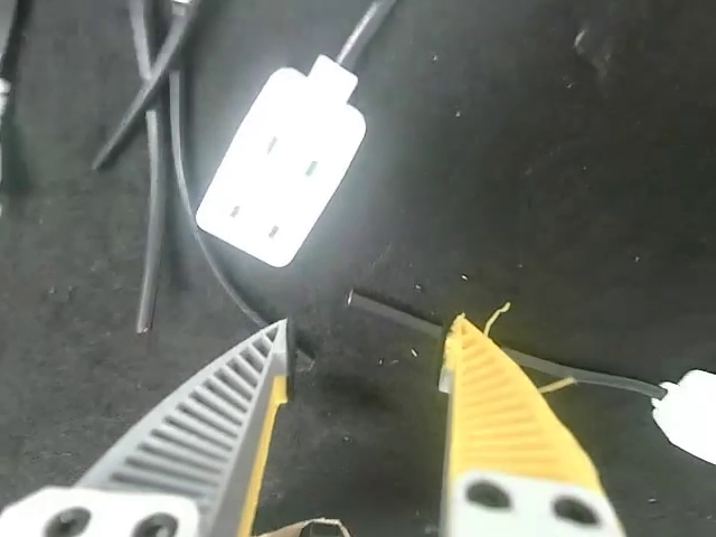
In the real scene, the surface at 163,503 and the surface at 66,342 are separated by 136 mm, point to point.
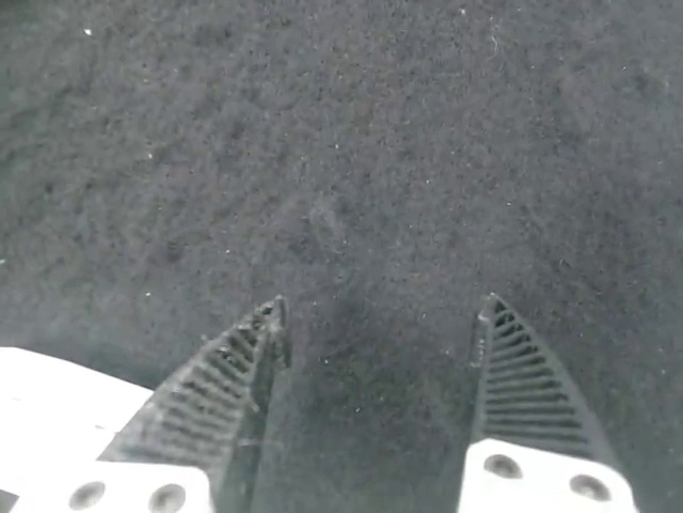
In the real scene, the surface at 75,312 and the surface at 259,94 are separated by 87 mm, point to point.
